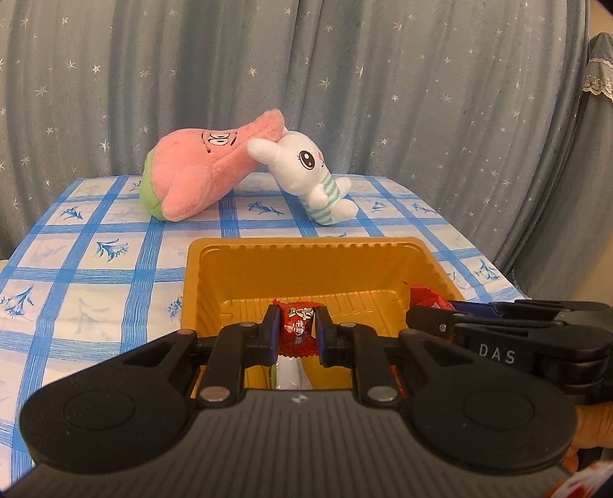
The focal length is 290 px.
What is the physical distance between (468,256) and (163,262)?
0.498 meters

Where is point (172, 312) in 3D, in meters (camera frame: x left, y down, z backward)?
(0.135, 0.074, -0.278)

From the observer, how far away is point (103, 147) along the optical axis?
0.500m

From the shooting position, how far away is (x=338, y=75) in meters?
0.561

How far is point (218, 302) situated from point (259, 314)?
4.5 centimetres

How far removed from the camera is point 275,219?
0.462 m

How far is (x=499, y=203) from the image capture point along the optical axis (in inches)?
37.05

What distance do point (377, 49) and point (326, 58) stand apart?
15.4cm

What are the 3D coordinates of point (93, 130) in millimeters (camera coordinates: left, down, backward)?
(453, -248, -474)

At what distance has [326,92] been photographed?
0.587 meters

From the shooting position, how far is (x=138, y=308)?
0.888ft

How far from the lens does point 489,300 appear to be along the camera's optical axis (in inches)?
14.35

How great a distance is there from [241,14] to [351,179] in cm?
46.0

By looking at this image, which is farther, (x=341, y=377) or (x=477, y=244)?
(x=477, y=244)

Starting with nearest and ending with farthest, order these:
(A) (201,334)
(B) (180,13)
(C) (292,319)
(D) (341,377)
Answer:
1. (C) (292,319)
2. (A) (201,334)
3. (D) (341,377)
4. (B) (180,13)

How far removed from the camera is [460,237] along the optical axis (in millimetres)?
508

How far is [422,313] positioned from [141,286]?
11.60 inches

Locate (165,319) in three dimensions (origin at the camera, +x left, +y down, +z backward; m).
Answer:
(0.139, 0.080, -0.269)

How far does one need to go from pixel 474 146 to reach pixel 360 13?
657 mm

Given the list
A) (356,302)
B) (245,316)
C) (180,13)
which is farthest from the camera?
(180,13)

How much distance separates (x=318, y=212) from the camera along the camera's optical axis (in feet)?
1.445

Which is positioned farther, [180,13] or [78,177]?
[78,177]

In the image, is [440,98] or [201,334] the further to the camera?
[440,98]
